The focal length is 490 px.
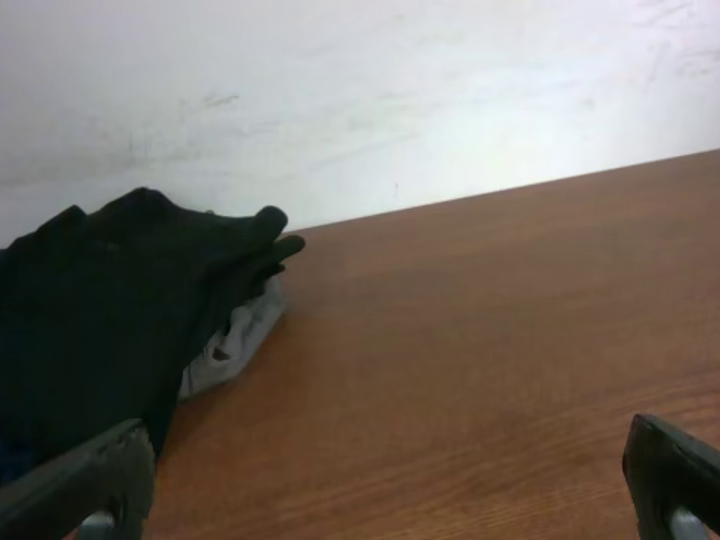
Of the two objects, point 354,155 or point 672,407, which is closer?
point 672,407

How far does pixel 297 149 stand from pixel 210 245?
0.213 meters

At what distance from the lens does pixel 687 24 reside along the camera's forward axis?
0.578 meters

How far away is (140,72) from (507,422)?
19.31 inches

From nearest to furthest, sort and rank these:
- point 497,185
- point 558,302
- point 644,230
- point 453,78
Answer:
1. point 558,302
2. point 644,230
3. point 453,78
4. point 497,185

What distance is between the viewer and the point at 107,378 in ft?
1.044

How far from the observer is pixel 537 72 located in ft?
1.903

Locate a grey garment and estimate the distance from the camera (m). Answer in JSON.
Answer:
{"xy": [234, 345], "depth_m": 0.383}

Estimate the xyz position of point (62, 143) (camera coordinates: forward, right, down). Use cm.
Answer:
(54.0, -31.8, -13.6)

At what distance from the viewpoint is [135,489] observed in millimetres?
91

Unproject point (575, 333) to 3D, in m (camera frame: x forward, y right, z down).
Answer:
(0.376, 0.171, 0.051)

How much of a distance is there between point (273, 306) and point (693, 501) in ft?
1.318

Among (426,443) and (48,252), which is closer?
(426,443)

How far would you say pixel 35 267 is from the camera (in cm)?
41.5

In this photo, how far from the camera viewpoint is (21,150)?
53.8cm

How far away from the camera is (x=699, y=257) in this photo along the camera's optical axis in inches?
17.35

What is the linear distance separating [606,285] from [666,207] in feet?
0.629

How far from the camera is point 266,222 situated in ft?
1.482
